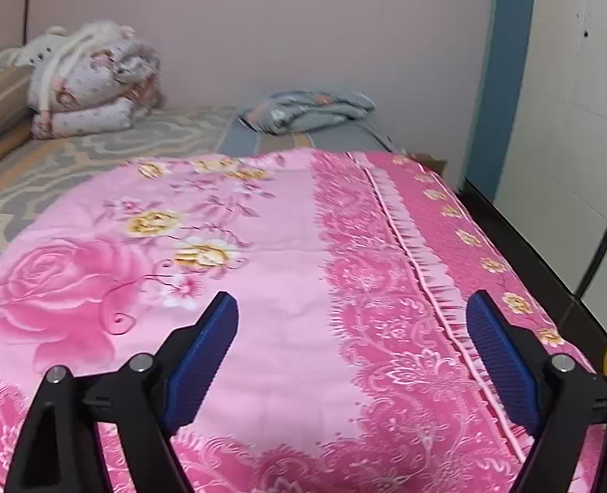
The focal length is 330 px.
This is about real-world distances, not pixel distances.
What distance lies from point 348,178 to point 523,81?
114.2 cm

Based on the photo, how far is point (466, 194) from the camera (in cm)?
181.2

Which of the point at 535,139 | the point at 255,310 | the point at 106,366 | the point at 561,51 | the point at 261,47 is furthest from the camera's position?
the point at 261,47

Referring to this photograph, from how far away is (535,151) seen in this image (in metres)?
1.12

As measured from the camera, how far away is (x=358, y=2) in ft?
4.33

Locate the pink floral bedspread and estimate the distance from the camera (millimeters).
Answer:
[298,286], 436 millimeters

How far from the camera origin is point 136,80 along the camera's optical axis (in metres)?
1.25

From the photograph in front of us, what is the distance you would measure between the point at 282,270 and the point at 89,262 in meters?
0.30

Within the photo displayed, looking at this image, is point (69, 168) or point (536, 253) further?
point (536, 253)

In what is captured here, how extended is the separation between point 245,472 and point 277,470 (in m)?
0.03

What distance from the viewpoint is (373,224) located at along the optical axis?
0.57 metres

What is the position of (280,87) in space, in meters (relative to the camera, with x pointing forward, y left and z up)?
(1.600, 0.144, 0.824)

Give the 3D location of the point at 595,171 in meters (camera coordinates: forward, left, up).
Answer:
(0.782, -0.986, 0.225)

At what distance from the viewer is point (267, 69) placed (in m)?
1.55

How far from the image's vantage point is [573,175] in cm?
89.7

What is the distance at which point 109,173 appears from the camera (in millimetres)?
720

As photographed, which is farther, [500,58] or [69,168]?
[500,58]

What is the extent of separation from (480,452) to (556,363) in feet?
0.78
